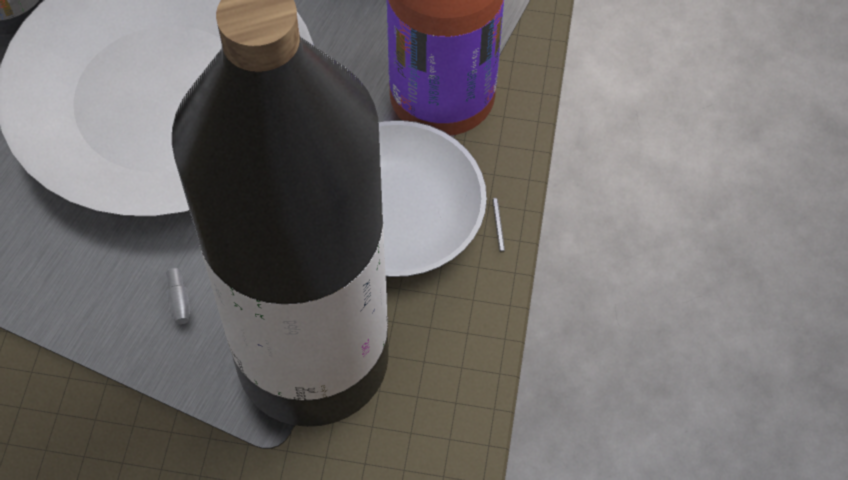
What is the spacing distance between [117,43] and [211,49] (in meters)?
0.062

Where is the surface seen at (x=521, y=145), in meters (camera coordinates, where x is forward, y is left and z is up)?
(0.843, -0.061, 0.060)

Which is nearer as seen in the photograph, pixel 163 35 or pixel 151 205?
pixel 151 205

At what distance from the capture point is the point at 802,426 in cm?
148.2

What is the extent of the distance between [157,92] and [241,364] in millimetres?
227

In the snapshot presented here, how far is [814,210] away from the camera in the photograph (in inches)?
63.63

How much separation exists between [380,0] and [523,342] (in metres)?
0.264

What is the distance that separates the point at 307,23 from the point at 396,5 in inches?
5.79

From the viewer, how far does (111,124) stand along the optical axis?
0.841m

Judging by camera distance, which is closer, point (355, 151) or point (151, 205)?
point (355, 151)

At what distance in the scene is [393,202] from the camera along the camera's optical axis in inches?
32.08

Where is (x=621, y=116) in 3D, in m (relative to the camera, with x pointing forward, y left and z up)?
(1.681, -0.248, 0.155)

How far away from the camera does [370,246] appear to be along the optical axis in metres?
0.613

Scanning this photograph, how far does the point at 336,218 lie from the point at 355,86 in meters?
0.056

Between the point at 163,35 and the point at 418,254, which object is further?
the point at 163,35

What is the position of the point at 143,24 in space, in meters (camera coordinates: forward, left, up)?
(0.878, 0.184, 0.142)

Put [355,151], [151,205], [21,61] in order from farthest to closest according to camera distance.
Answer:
[21,61]
[151,205]
[355,151]

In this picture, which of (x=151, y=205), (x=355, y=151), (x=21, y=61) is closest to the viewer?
(x=355, y=151)

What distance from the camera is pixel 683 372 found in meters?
1.512

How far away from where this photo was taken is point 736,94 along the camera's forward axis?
1.698m

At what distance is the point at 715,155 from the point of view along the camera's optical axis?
1654 mm

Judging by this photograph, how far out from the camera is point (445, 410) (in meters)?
0.756

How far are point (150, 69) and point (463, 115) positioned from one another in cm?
20.7
